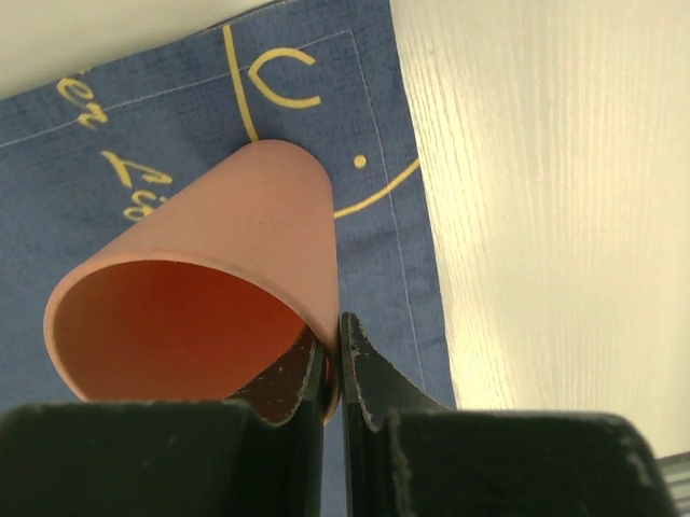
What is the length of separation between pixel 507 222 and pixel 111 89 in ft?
0.754

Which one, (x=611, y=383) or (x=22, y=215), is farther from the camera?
(x=611, y=383)

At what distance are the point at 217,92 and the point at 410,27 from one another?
0.332 ft

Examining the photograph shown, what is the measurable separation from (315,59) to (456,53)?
7.1cm

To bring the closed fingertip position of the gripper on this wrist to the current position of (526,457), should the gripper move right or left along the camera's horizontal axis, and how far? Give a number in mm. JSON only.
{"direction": "right", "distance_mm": 17}

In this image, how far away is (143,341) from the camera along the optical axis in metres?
0.152

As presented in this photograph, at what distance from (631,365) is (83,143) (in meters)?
0.400

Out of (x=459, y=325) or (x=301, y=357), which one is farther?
(x=459, y=325)

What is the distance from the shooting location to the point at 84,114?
0.700 ft

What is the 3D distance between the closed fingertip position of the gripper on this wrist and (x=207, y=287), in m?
0.066

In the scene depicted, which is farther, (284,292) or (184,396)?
(184,396)

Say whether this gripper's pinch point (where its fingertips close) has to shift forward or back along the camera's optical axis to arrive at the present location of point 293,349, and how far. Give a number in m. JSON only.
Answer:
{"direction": "back", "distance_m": 0.043}

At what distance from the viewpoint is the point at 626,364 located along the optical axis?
0.322 m

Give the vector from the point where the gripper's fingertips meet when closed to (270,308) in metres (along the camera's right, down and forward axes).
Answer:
(-0.029, 0.000, 0.038)

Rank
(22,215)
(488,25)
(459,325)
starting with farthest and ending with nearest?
(459,325), (22,215), (488,25)

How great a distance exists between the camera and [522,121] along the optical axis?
0.229 meters

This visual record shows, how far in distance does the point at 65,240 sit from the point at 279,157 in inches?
5.79

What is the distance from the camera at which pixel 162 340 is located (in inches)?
6.22

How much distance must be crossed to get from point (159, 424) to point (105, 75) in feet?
0.745

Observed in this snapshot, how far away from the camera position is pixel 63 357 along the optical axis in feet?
0.396

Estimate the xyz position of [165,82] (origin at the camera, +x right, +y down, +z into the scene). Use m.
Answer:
(-0.090, -0.090, 0.209)

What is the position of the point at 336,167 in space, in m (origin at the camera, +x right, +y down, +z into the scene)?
(-0.004, -0.052, 0.233)

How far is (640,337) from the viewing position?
1.017 feet

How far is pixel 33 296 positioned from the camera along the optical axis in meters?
0.261

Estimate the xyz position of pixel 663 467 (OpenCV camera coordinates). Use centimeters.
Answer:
(29.5, 19.1, 38.7)

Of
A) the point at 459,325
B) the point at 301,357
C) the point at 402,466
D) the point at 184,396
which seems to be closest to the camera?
the point at 402,466

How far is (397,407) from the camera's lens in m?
0.073
